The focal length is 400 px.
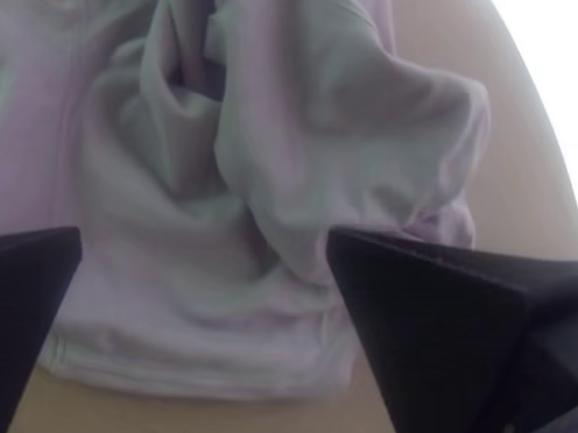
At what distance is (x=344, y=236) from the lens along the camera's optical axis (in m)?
0.10

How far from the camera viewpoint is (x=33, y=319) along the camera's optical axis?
0.249 feet

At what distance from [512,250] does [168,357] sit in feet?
0.98

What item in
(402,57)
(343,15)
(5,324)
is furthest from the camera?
(402,57)

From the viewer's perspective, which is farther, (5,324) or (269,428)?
(269,428)

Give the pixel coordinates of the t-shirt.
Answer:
(149,149)

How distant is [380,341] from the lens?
0.09m

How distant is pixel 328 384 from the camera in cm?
23.7

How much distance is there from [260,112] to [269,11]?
50 millimetres

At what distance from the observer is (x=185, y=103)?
0.620 feet

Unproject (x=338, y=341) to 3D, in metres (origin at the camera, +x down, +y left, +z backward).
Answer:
(0.079, -0.033, -0.242)

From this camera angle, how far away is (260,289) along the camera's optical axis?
0.22 m

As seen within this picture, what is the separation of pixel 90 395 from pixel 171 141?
144mm

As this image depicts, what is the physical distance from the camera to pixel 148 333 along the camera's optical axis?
7.70 inches

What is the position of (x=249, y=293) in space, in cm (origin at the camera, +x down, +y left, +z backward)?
(4.4, 2.0, -22.1)

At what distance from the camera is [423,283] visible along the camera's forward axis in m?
0.07

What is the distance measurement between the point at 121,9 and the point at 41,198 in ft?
0.41

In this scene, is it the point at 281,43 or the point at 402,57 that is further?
the point at 402,57
